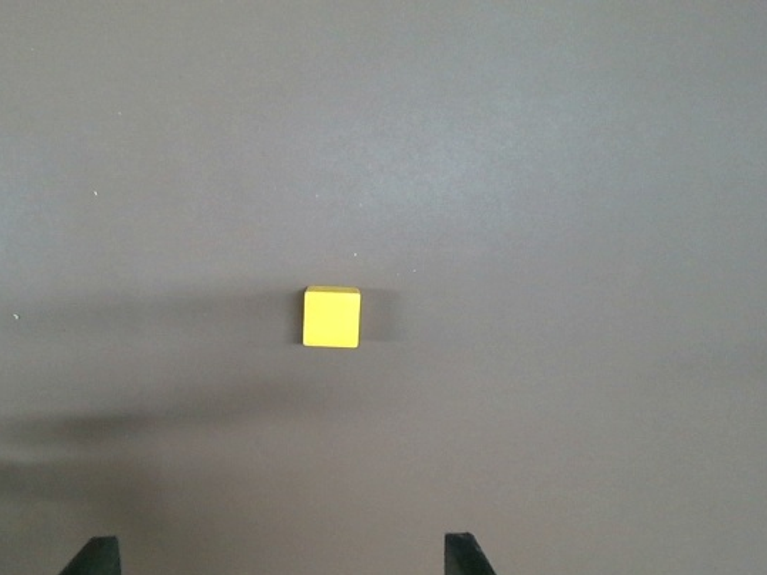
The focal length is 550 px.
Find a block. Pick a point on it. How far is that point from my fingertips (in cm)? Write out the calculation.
Where the fingertips would meet: at (283, 544), depth ~ 16.4 cm
Block: at (330, 306), depth ~ 49.0 cm
Forward = object depth - fingertip depth = 49.0 - 16.4 = 32.6 cm
Right of the fingertips ~ 2.1 cm
Down from the fingertips ~ -9.3 cm
Distance = sqrt(forward**2 + right**2 + down**2) = sqrt(32.6**2 + 2.1**2 + (-9.3)**2) = 34.0 cm
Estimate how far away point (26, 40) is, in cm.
49.8
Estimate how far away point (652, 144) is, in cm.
49.5
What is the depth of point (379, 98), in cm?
49.6
